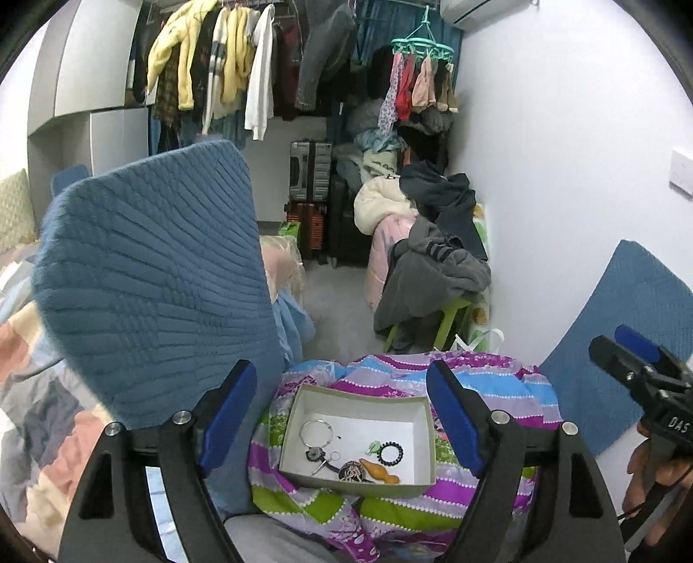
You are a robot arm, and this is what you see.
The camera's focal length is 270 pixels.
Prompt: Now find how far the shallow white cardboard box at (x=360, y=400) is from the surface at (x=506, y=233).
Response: 92.4 cm

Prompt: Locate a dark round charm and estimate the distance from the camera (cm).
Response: (x=352, y=471), 39.8 cm

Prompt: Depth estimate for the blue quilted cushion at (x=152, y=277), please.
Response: 16.9 cm

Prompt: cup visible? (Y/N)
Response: N

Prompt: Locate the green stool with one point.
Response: (x=448, y=325)

